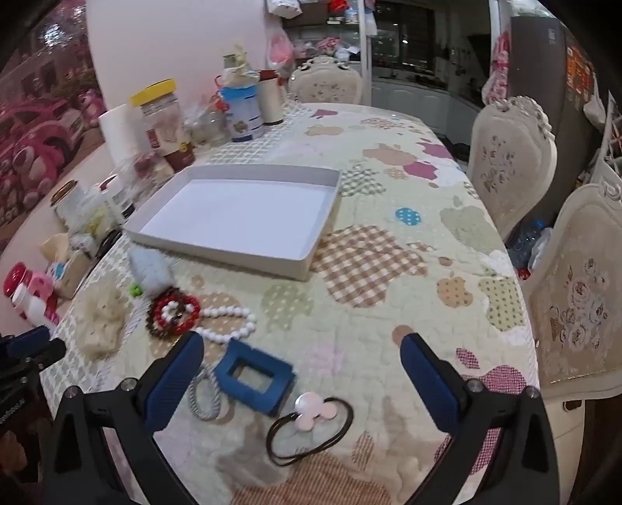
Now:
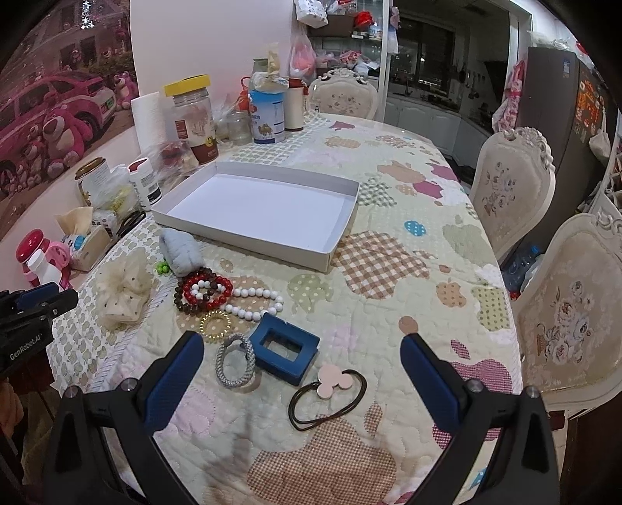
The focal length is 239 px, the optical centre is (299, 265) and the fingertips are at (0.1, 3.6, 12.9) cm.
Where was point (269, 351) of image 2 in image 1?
[238, 382]
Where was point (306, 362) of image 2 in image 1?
[279, 393]
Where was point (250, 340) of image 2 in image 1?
[215, 371]
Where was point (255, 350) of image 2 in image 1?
[220, 382]
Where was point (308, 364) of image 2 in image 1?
[284, 393]
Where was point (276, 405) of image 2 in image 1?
[253, 438]
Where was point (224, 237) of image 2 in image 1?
[194, 251]
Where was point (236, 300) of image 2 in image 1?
[206, 321]
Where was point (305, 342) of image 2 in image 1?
[277, 370]
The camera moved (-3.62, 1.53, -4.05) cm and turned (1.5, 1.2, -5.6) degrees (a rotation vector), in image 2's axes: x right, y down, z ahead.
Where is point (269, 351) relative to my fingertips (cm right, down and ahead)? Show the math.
Same point in image 1: (238, 382)
Lens distortion: too large to triangulate
Depth ≈ 21.3 cm
Right of the camera ≈ -2.9 cm
Down from the camera ≈ 8.0 cm
Offset = (right, down, depth) − fingertips = (-2.9, 8.0, 21.3) − (0.1, 3.6, 12.9) = (-3.0, 4.4, 8.4) cm
Between the fingers? no
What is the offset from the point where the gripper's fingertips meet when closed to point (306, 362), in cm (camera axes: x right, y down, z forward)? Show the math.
Same point in image 1: (279, 393)
Lens distortion: too large to triangulate
Depth ≈ 20.8 cm
Right of the camera ≈ 0.6 cm
Down from the camera ≈ 8.9 cm
Offset = (right, down, depth) − fingertips = (0.6, 8.9, 20.8) − (0.1, 3.6, 12.9) = (0.5, 5.3, 7.9) cm
Between the fingers? no
